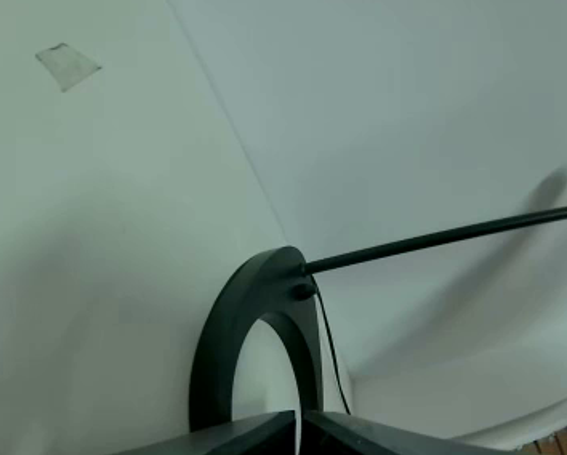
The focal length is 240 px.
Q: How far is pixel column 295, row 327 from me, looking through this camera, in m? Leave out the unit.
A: 0.166
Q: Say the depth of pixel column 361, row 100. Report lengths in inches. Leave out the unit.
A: 8.2
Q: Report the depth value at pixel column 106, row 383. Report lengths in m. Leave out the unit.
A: 0.053
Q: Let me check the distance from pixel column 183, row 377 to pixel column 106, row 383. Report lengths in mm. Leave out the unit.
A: 33
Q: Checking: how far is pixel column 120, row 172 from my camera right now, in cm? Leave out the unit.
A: 9.1
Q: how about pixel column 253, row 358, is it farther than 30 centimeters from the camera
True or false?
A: false
